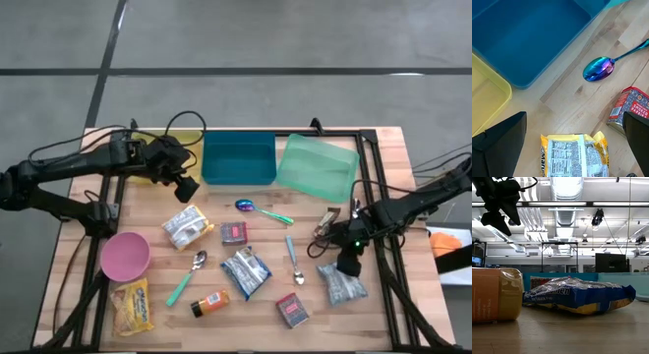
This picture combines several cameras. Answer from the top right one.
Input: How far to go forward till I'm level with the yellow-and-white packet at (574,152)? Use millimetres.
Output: Projected onto the approach axis, the distance from the fingertips to the yellow-and-white packet at (574,152) comes to 107mm.
